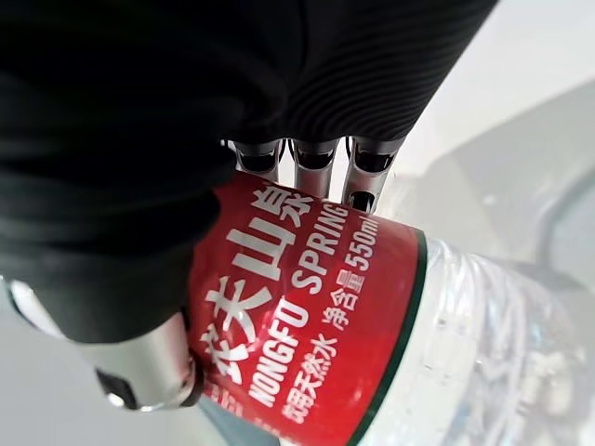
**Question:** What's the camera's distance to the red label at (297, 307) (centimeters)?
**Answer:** roughly 7.5 cm

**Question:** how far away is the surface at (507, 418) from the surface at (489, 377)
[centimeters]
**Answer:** roughly 1.2 cm

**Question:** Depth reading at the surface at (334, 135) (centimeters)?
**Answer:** roughly 8.4 cm

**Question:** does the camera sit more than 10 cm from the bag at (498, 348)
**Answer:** can't see any bag

